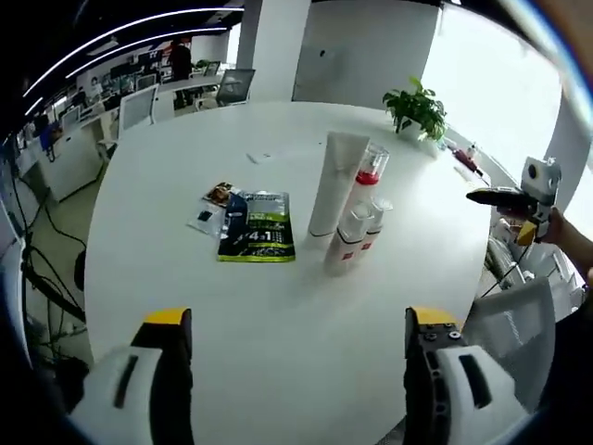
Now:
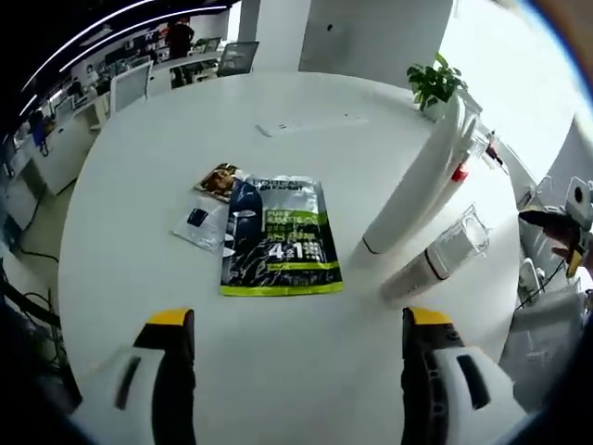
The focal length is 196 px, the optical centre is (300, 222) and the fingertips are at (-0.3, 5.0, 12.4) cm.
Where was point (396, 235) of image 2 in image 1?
[326, 222]
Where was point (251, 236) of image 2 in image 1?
[238, 227]
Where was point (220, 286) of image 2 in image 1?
[218, 255]
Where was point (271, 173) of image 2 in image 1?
[255, 189]
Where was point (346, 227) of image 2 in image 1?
[301, 222]
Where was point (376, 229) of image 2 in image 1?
[314, 220]
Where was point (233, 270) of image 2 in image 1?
[227, 246]
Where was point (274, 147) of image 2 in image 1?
[260, 171]
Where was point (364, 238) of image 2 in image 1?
[309, 227]
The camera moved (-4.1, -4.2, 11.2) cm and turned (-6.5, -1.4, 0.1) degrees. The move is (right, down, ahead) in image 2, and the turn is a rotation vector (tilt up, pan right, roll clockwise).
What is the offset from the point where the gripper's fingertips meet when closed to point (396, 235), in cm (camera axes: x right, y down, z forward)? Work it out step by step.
Match in image 1: (326, 222)
Lens distortion: too large to triangulate
Depth by eye ≈ 15.1 cm
Right of the camera ≈ 8.1 cm
Down from the camera ≈ 1.0 cm
From the fingertips = (right, down, depth) - fingertips = (8.1, 1.0, 15.1) - (-0.3, 5.0, 12.4) = (8.4, -4.0, 2.7) cm
Between the fingers? no
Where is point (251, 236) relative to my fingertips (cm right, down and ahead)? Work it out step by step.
Match in image 1: (238, 227)
Lens distortion: small
Without the rotation = (238, 227) rotated by (6.5, 1.4, -0.1) degrees = (243, 205)
Parallax in y = 205 - 236 = -31 px
Pixels from centre = 205 - 222 = -17 px
Depth = (focal length · move down - pixels from centre · move ahead) / parallax = (196 · (-4.2) - (-17) · 11.2) / (-31) = (-823.2 - (-190.4)) / (-31) = -632.8 / (-31) = 20.4 cm
Right of the camera = (x - centre x) · depth / focal length = (251 - 300) · 20.4 / 196 = -5.1 cm
Down from the camera = (y - centre y) · depth / focal length = (236 - 222) · 20.4 / 196 = 1.5 cm
From the fingertips = (right, down, depth) - fingertips = (-5.1, 1.5, 20.4) - (-0.3, 5.0, 12.4) = (-4.8, -3.5, 8.0) cm
Between the fingers? no
